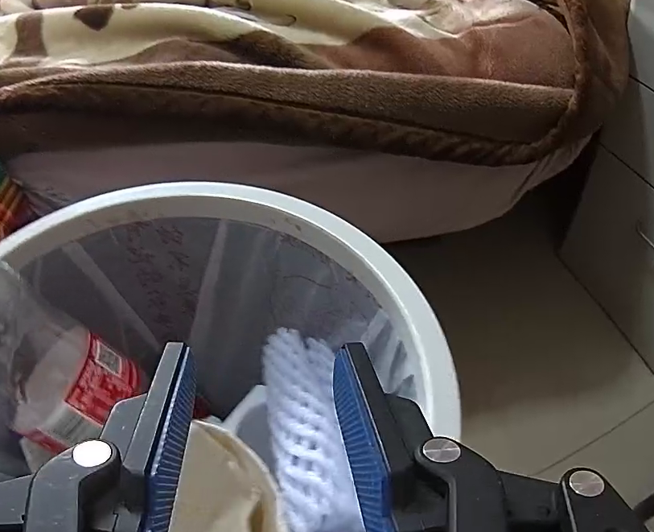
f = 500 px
Of the two, the point at <619, 469> and the point at <204, 316>, the one nearest the camera is the point at <204, 316>.
The range from the camera to the point at <224, 369> is 12.0 inches.
The z-distance from the camera to the point at <358, 81> is 19.3 inches.
Weighing the point at <488, 26> against the point at <34, 175> for camera distance, the nearer is the point at <34, 175>.
The depth at the point at <433, 333> is 7.3 inches.
